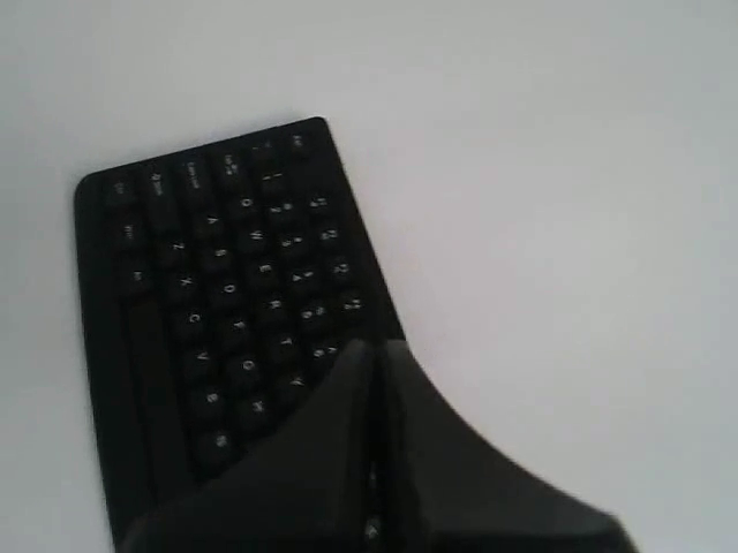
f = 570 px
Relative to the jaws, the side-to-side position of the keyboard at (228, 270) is 6.8 cm left.
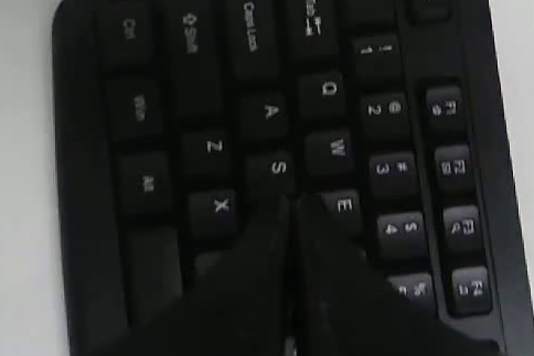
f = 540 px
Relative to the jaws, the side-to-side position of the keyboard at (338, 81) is 1.6 cm right.
